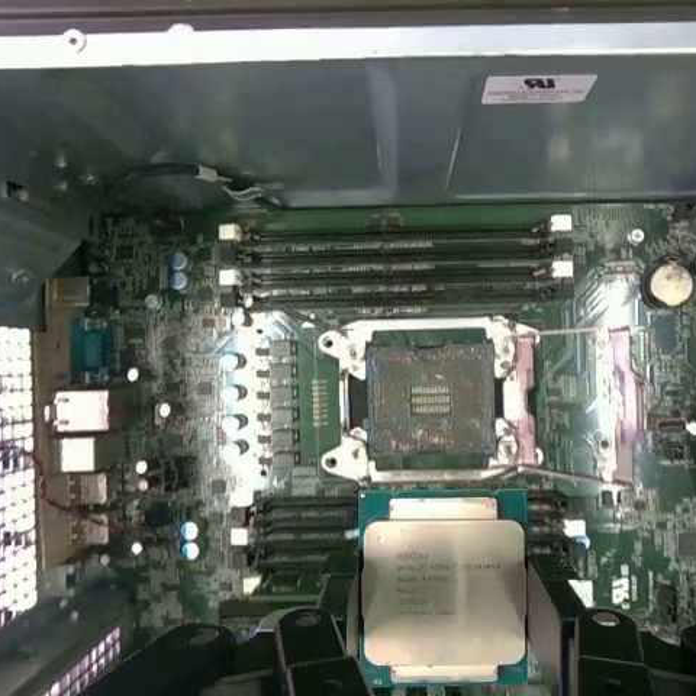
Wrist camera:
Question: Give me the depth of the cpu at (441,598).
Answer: around 14.6 cm

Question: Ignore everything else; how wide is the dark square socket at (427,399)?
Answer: around 5.8 cm

